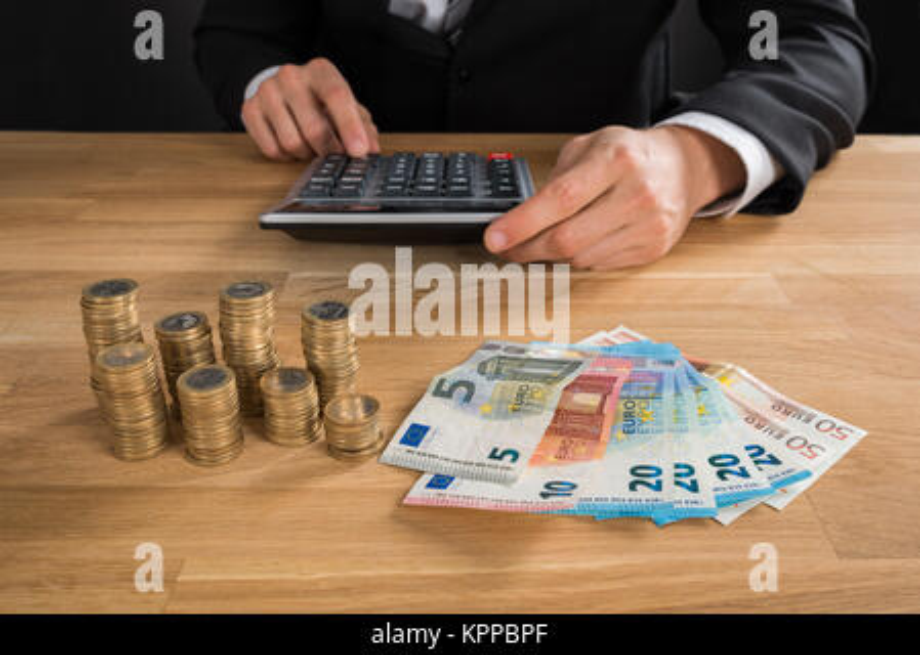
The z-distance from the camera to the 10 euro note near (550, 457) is 44.6 cm.
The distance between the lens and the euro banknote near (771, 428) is 45.6 cm.
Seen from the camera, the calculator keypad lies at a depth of 65.0 cm.
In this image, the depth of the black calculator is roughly 62.2 cm.
